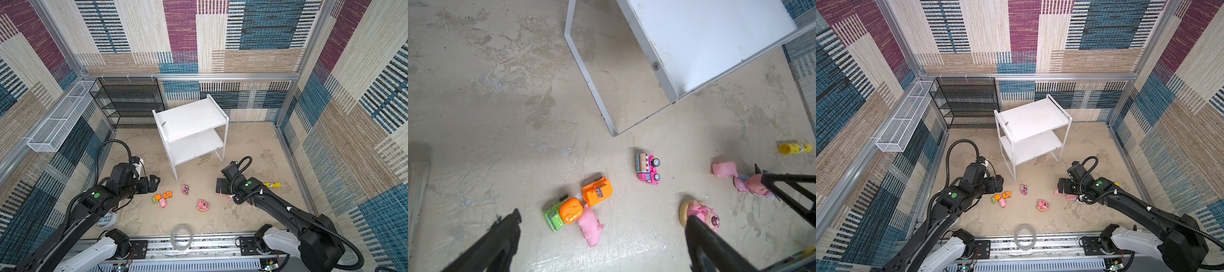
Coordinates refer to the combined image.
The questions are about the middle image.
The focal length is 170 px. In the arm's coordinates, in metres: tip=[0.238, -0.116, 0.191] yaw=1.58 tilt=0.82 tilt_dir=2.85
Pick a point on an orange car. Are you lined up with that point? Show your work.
Orange car: pixel (596, 191)
Going straight down, the gripper lands at: (567, 203)
Error right in the picture: about 0.042 m
Error up in the picture: about 0.014 m
Picture right, in the arm's axes = (cos(yaw), sin(yaw)) = (cos(1.58), sin(1.58)) = (-0.009, 1.000)
Picture up, in the arm's axes = (-sin(yaw), cos(yaw)) = (-1.000, -0.009)
Move = error right * picture right + error up * picture up = 0.042 * (-0.009, 1.000) + 0.014 * (-1.000, -0.009) = (-0.014, 0.042) m
Target = tip + move = (0.238, -0.116) + (-0.014, 0.042) = (0.224, -0.074) m
Distance to move = sqrt((-0.014)^2 + 0.042^2) = 0.044 m
Lined up (within 0.02 m)? 0.044 >= 0.02, so no
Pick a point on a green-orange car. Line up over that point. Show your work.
Green-orange car: pixel (562, 212)
Going straight down, the gripper lands at: (567, 203)
Error right in the picture: about -0.006 m
Error up in the picture: about -0.011 m
Picture right, in the arm's axes = (cos(yaw), sin(yaw)) = (cos(1.58), sin(1.58)) = (-0.009, 1.000)
Picture up, in the arm's axes = (-sin(yaw), cos(yaw)) = (-1.000, -0.009)
Move = error right * picture right + error up * picture up = -0.006 * (-0.009, 1.000) + (-0.011) * (-1.000, -0.009) = (0.011, -0.006) m
Target = tip + move = (0.238, -0.116) + (0.011, -0.006) = (0.249, -0.122) m
Distance to move = sqrt(0.011^2 + (-0.006)^2) = 0.013 m
Lined up to begin with (within 0.02 m)? 0.013 < 0.02, so yes
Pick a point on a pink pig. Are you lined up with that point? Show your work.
Pink pig: pixel (590, 227)
Going straight down, the gripper lands at: (567, 203)
Error right in the picture: about 0.033 m
Error up in the picture: about -0.030 m
Picture right, in the arm's axes = (cos(yaw), sin(yaw)) = (cos(1.58), sin(1.58)) = (-0.009, 1.000)
Picture up, in the arm's axes = (-sin(yaw), cos(yaw)) = (-1.000, -0.009)
Move = error right * picture right + error up * picture up = 0.033 * (-0.009, 1.000) + (-0.030) * (-1.000, -0.009) = (0.030, 0.033) m
Target = tip + move = (0.238, -0.116) + (0.030, 0.033) = (0.268, -0.083) m
Distance to move = sqrt(0.030^2 + 0.033^2) = 0.045 m
Lined up (within 0.02 m)? 0.045 >= 0.02, so no
